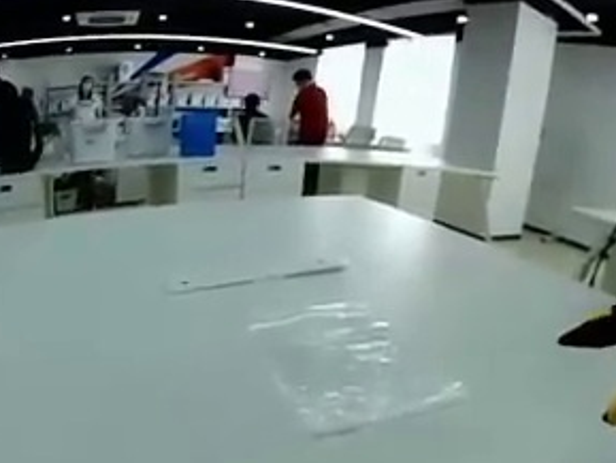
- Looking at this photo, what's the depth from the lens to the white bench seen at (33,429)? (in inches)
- The white bench seen at (33,429) is at a depth of 12.1 inches.
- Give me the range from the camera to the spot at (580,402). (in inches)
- The distance between the lens and the spot at (580,402) is 15.0 inches.
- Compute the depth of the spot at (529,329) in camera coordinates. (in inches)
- Measured from the camera, the spot at (529,329) is 21.8 inches away.
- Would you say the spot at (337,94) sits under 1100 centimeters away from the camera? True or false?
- True
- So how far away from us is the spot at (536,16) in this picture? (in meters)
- The spot at (536,16) is at a depth of 3.836 meters.
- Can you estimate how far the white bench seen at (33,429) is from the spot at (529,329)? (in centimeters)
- The direct distance between the spot at (529,329) and the white bench seen at (33,429) works out to 60.1 centimeters.
